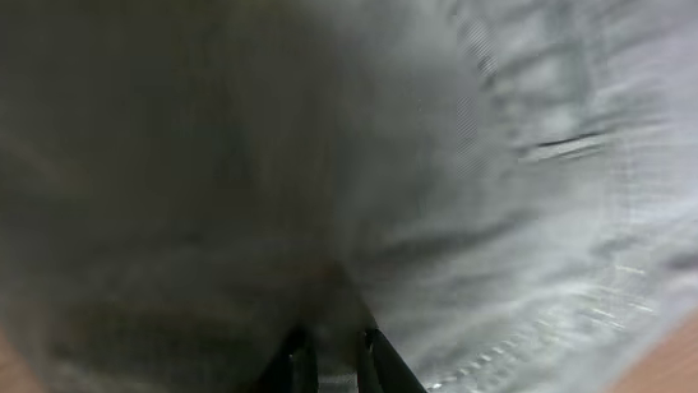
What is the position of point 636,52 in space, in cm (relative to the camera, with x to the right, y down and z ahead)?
(8.0, -4.0, 11.7)

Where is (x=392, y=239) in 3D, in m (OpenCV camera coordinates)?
(0.011, 0.011, 0.108)

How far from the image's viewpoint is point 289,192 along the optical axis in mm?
99

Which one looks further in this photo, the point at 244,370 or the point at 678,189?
the point at 678,189

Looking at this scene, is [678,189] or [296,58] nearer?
[296,58]

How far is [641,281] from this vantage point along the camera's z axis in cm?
13.9

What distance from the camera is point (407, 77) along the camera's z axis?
0.333 feet

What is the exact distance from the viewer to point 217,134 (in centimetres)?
9.2

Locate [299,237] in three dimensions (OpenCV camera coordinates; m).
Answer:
(-0.012, 0.010, 0.100)

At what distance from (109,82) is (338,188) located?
0.054 meters

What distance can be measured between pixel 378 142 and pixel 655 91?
3.35 inches

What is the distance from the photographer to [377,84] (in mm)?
100

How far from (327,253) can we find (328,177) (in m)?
0.019

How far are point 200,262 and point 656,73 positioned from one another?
13.5 cm

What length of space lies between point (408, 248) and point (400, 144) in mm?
27

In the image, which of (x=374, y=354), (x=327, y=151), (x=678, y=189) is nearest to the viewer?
(x=374, y=354)

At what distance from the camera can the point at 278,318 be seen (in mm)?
102

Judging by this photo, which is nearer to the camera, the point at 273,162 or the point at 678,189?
the point at 273,162

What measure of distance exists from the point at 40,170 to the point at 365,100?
7.3 centimetres

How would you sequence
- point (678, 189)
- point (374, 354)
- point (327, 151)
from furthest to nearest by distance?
point (678, 189), point (327, 151), point (374, 354)

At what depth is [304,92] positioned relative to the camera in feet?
0.313

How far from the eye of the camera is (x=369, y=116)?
101 millimetres

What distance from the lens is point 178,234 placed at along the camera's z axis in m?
0.093
